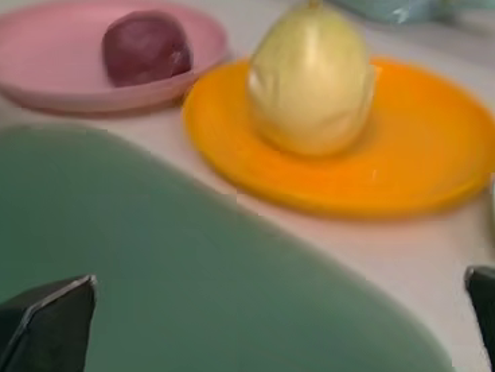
### Which item is narrower across in real life, the yellow pear or the fruit at (x=145, y=46)?
The fruit.

### which way does the fruit at (x=145, y=46) need to move to get to the yellow pear? left or right?
Right.

